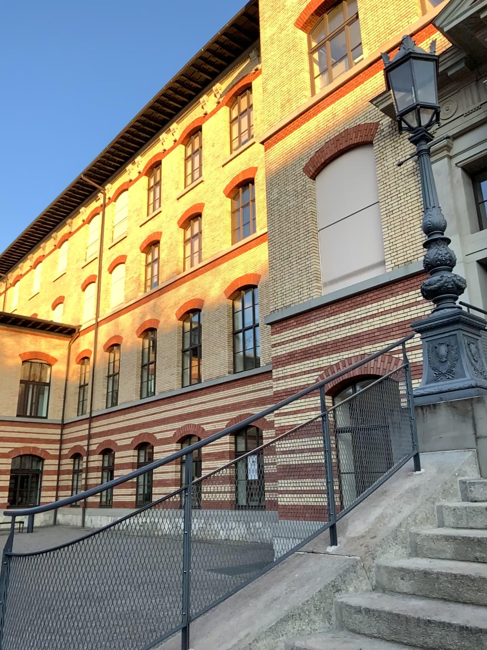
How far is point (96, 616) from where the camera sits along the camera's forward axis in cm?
261

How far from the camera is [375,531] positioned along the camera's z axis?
3.26 meters

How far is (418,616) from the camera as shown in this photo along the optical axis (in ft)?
8.12

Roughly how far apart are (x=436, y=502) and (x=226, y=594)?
1.51 meters

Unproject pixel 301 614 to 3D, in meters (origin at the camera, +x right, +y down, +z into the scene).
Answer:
(0.30, 1.50, 2.74)

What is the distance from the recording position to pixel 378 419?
3740 mm

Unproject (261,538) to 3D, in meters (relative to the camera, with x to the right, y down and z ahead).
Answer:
(0.10, 1.21, 2.97)

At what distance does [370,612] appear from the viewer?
2617 millimetres

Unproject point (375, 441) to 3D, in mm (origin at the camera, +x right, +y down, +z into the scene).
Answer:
(900, 837, 3662)

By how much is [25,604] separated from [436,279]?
13.2ft

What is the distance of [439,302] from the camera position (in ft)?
15.9

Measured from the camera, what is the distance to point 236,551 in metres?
2.89

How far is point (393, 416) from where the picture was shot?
391 cm

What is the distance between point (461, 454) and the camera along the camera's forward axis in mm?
4051
